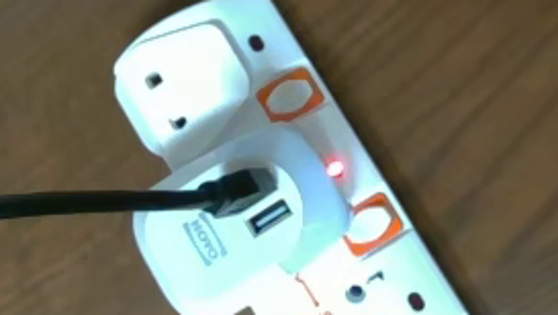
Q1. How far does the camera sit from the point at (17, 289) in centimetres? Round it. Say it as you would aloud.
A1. twenty-nine centimetres

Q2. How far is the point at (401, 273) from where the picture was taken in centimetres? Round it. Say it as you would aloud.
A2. twenty-four centimetres

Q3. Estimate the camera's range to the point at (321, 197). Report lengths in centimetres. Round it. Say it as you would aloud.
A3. twenty-one centimetres

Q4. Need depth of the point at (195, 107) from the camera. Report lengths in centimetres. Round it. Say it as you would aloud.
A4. twenty-four centimetres

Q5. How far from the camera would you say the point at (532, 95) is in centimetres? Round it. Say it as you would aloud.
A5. twenty-five centimetres

